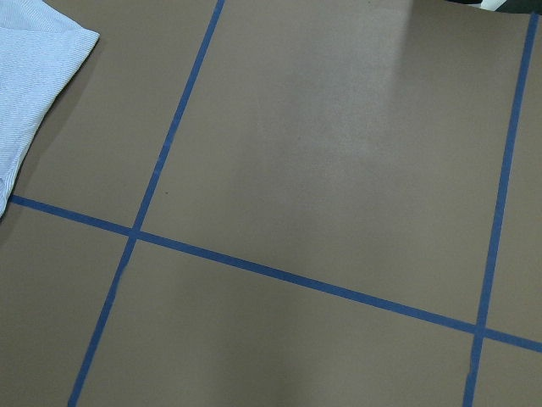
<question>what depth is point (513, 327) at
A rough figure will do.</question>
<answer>The camera is 42 centimetres from point (513, 327).</answer>
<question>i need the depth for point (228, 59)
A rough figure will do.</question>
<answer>That's 51 centimetres.</answer>
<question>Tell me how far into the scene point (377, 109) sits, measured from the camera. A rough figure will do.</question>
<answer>It's 48 centimetres away.</answer>
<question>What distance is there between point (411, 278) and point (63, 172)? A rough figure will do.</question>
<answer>My estimate is 43 centimetres.</answer>
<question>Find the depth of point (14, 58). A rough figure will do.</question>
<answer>Approximately 52 centimetres.</answer>
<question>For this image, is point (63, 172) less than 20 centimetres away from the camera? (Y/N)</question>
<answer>N.</answer>
